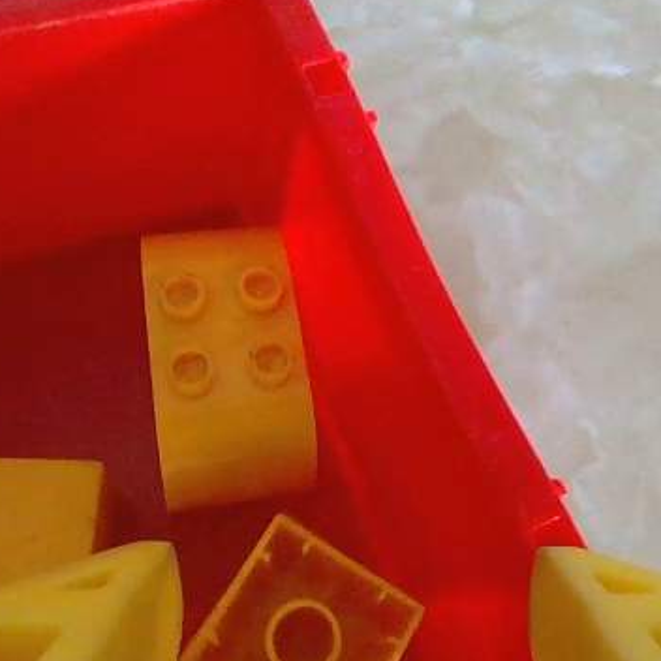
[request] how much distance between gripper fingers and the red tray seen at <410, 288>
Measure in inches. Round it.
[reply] 2 in
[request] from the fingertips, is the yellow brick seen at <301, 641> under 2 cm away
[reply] no
